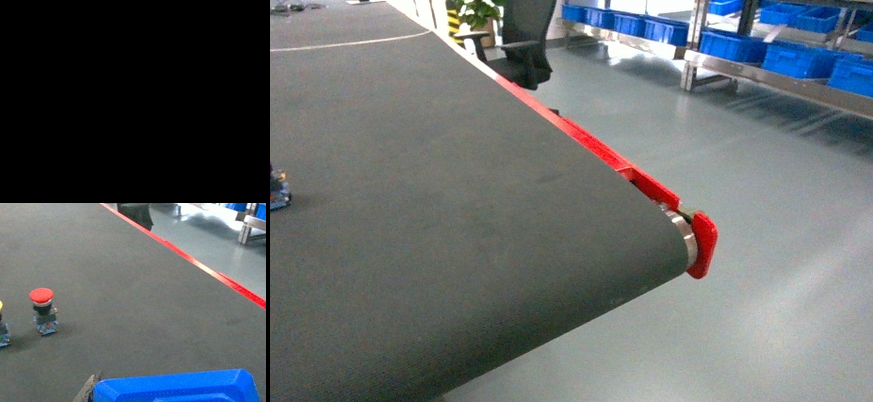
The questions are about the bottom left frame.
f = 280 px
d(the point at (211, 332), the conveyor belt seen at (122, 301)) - 201 mm
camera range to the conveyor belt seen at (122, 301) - 612 mm
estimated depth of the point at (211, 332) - 526 mm
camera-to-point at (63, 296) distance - 621 mm
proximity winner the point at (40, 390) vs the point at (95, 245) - The point at (40, 390)
